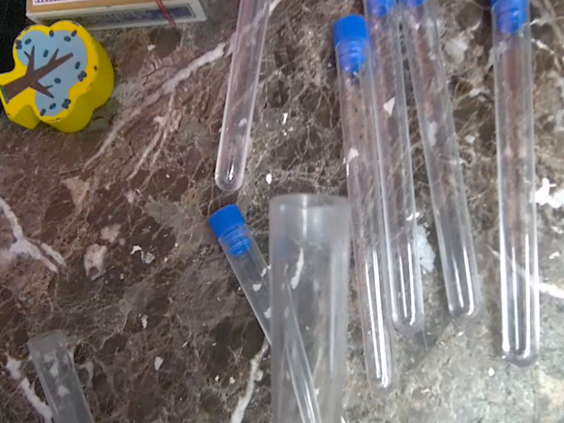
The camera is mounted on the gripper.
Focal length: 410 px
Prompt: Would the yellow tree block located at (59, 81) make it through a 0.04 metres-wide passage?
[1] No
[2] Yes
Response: [1]

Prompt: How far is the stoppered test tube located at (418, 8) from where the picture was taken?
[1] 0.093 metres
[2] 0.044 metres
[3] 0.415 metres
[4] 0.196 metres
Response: [4]

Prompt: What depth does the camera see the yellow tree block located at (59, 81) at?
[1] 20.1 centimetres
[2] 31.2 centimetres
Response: [1]

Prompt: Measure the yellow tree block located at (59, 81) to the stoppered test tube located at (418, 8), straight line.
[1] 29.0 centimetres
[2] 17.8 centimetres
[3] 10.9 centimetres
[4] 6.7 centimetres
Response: [2]

